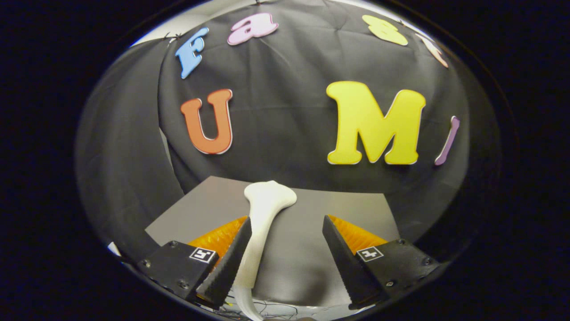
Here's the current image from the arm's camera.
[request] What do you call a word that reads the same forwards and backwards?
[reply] A palindrome
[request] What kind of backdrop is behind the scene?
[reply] The backdrop is dark black fabric with colorful letters on it.
[request] i need the depth for the small square black-and-white marker tag at pixel (202, 255)
(in centimetres) A rough figure will do.
[reply] 6 centimeters
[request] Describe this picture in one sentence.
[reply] A wide-angle view shows a gripper with black and orange fingers near a long white object with a broad top, in front of a dark cloth with colorful letters.
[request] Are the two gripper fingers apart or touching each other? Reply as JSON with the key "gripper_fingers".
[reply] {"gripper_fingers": "apart"}
